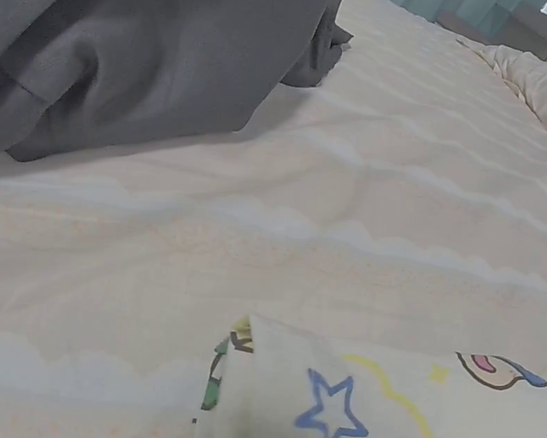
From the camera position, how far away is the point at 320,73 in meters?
0.282

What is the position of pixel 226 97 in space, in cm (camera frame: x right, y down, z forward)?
(-2.5, -5.9, 18.5)

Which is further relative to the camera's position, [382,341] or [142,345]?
[382,341]

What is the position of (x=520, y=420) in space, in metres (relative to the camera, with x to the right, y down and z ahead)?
(0.084, 0.072, 0.094)

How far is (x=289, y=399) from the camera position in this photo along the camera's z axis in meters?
0.091

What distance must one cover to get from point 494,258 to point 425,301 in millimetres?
81

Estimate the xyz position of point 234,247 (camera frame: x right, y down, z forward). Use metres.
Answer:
(-0.015, 0.011, 0.149)

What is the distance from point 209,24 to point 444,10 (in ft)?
4.973

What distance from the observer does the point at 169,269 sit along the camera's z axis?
0.441 ft

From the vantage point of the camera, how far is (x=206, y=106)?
0.182 metres

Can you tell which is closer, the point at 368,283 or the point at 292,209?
the point at 368,283

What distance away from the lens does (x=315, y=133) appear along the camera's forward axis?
0.753ft

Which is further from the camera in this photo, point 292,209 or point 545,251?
point 545,251

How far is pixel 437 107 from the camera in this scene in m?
0.365

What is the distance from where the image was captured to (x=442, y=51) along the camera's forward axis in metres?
0.666

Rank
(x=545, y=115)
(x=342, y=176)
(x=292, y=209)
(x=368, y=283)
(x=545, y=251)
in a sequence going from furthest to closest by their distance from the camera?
(x=545, y=115), (x=545, y=251), (x=342, y=176), (x=292, y=209), (x=368, y=283)

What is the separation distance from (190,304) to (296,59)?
14.0 centimetres

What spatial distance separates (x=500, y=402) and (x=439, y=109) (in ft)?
1.117

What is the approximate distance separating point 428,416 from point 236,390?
0.058 m

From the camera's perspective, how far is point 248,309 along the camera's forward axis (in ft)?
0.429

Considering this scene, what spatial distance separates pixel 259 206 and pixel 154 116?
2.48 inches

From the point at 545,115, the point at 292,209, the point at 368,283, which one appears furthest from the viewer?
the point at 545,115

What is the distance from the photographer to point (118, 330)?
0.114 meters
